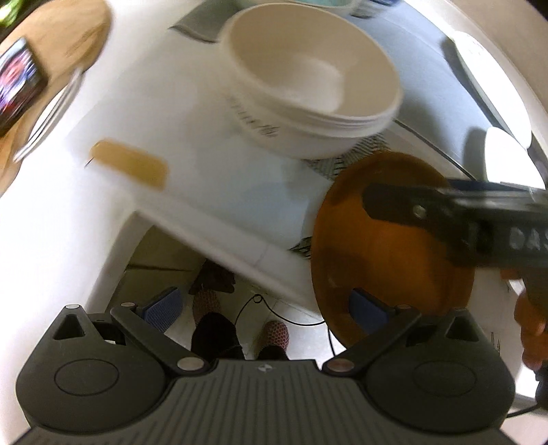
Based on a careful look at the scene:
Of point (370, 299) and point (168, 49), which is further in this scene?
point (168, 49)

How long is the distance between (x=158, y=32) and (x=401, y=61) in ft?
0.963

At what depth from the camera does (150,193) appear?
17.1 cm

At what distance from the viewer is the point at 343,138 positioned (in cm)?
14.9

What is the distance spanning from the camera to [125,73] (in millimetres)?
191

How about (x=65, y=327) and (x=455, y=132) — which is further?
(x=455, y=132)

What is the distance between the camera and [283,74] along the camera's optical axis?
0.192 m

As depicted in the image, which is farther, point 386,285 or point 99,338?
point 386,285

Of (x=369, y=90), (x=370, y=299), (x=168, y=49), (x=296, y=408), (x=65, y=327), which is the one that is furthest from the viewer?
(x=168, y=49)

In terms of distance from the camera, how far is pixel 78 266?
5.99 inches

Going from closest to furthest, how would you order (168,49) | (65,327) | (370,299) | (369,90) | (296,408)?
1. (296,408)
2. (65,327)
3. (370,299)
4. (369,90)
5. (168,49)

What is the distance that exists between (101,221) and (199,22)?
0.225 m

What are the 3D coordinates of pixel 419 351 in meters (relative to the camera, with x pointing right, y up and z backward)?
(0.043, -0.036, -0.059)

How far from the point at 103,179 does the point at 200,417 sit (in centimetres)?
18.5

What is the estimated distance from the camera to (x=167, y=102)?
0.192m

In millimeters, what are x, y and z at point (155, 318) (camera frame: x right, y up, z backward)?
(-49, -40, -99)

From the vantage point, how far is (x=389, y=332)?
0.242ft

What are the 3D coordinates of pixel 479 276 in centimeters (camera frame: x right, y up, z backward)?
(21.9, -5.2, -19.8)

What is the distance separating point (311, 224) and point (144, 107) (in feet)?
0.560

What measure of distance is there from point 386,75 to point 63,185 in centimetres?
26.2

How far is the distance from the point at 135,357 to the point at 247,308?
103.8 cm

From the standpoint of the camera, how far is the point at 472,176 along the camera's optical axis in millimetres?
225

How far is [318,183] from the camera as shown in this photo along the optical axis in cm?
19.1
